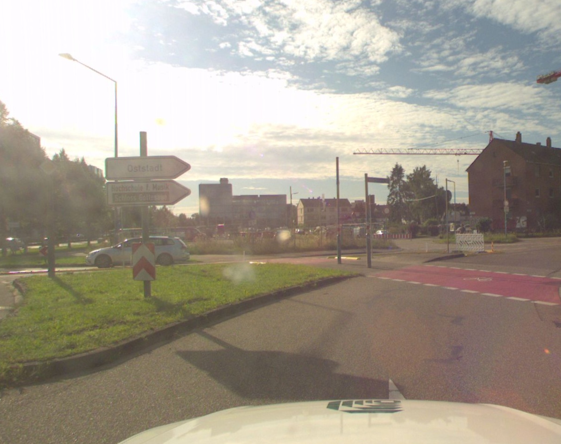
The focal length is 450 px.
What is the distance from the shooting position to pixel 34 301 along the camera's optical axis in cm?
1026

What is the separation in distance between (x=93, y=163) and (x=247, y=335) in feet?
16.4

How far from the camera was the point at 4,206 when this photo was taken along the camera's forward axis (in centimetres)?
4602

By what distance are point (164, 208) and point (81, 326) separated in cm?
358

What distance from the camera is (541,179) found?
54682 mm

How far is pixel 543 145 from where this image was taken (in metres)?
62.3

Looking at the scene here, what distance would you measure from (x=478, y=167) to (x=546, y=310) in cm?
5827

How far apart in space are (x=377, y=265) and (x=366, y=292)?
24.8 ft

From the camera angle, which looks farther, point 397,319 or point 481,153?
point 481,153

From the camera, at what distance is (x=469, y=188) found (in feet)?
202

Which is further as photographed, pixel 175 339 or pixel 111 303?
pixel 111 303

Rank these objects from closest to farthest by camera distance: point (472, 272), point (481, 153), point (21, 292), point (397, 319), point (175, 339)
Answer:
point (175, 339)
point (397, 319)
point (21, 292)
point (472, 272)
point (481, 153)

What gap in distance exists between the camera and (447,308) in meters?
8.24

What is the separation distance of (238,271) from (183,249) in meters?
8.07

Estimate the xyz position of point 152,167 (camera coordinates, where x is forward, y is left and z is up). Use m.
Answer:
(9.81, 2.47, 1.08)

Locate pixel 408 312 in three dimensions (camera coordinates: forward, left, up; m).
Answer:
(7.92, -2.35, -1.62)

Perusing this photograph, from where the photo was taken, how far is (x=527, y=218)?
5334 centimetres

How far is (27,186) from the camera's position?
46.0 metres

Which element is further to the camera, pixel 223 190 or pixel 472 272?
pixel 472 272

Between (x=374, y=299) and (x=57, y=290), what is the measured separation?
25.6ft

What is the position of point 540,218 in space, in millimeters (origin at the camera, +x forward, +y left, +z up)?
(50292, -31571, 448)

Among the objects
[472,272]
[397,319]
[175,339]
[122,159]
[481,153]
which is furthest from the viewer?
[481,153]

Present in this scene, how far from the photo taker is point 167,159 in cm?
974
